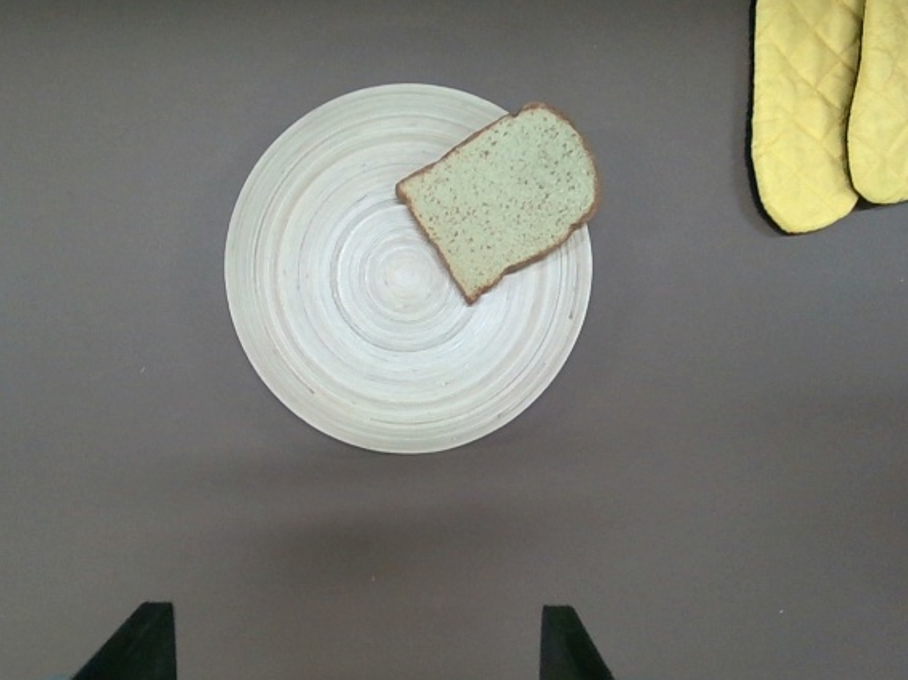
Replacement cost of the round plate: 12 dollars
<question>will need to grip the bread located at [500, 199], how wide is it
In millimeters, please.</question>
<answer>142</answer>
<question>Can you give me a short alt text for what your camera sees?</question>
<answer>Slice of bread on a round, pale plate</answer>
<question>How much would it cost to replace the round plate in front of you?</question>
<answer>12 dollars</answer>
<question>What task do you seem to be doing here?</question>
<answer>Handling food on a plate</answer>
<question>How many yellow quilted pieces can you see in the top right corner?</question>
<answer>There are two yellow quilted pieces.</answer>
